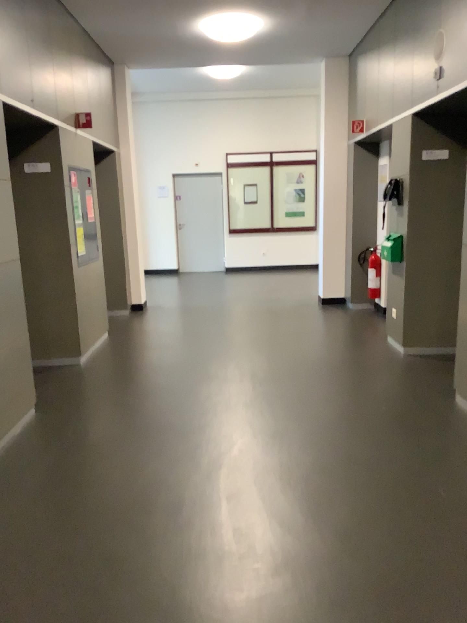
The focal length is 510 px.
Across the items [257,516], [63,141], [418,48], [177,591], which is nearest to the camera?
[177,591]

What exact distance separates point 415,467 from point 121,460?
1620mm

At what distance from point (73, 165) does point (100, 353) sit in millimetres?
1792

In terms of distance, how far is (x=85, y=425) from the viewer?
3.37 m

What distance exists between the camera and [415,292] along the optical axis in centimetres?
458

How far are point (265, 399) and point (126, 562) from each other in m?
1.82

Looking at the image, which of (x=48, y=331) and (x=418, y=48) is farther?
(x=48, y=331)

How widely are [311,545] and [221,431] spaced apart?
117cm

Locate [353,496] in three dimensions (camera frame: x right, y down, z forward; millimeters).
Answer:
(574, 906, 2482)

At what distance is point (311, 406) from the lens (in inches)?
141

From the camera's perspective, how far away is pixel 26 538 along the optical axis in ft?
7.36

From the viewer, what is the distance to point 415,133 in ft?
14.4

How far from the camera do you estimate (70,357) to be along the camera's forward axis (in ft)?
15.5

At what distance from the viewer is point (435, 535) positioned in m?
2.19

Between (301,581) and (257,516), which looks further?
(257,516)

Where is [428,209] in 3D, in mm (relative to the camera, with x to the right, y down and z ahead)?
(1685, -873, 4449)

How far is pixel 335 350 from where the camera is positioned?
4.90 m

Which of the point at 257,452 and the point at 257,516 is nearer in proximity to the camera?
the point at 257,516

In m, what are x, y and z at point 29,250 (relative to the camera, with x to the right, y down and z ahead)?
(-1.77, -0.51, 4.41)

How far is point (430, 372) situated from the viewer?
4.24 meters

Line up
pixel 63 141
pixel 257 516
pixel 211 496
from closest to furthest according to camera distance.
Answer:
pixel 257 516, pixel 211 496, pixel 63 141

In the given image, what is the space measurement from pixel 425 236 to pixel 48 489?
3593mm

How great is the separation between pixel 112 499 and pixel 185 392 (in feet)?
4.74
